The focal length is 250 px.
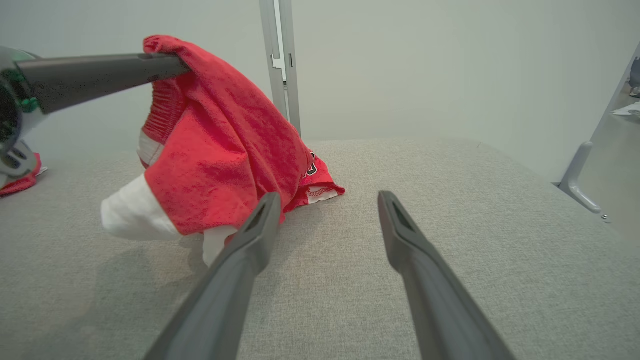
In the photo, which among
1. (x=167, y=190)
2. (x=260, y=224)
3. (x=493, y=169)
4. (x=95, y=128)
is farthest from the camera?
(x=95, y=128)

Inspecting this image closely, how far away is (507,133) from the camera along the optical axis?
78.6 cm

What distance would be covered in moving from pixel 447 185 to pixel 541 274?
0.150 m

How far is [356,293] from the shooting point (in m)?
0.217

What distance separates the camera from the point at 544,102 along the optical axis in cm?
72.9

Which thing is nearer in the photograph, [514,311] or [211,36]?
[514,311]

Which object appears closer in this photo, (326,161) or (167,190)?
(167,190)

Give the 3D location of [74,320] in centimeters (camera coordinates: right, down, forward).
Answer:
(-21.2, 12.1, 20.0)

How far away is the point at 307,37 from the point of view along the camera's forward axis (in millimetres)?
664

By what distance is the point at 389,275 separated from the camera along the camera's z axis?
230mm

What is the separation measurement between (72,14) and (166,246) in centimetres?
78.1

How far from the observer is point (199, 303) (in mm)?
60

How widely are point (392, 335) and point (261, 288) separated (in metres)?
0.116

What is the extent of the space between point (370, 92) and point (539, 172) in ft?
2.219

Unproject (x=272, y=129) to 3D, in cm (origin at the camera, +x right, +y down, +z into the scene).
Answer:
(-3.8, -4.0, 19.5)

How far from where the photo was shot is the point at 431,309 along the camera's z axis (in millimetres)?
62

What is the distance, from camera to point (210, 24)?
0.634 meters

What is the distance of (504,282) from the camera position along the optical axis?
223mm

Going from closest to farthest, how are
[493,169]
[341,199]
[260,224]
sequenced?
[260,224] → [341,199] → [493,169]

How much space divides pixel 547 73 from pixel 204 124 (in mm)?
940

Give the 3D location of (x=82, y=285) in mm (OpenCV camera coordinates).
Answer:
(-227, 100, 225)

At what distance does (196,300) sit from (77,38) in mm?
946
